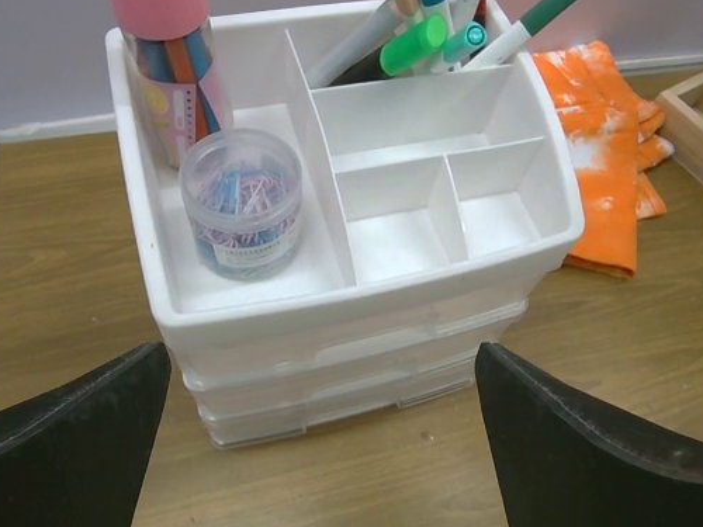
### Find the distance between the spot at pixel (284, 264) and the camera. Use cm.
29.7 cm

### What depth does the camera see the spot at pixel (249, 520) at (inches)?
16.4 in

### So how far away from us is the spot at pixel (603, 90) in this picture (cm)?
69.0 cm

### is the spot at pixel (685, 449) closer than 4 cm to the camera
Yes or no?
No

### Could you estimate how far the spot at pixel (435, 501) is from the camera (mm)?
438 mm

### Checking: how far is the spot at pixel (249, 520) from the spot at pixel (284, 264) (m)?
0.237 m

